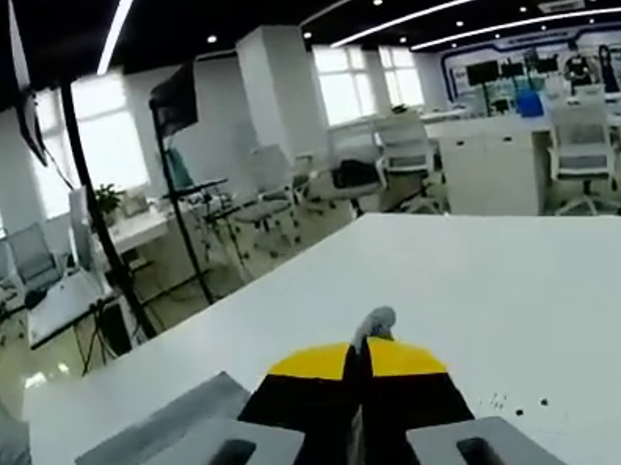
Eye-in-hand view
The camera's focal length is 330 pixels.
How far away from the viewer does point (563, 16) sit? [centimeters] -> around 371.4 cm
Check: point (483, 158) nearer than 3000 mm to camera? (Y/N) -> Y
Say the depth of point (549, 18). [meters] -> around 3.892 m
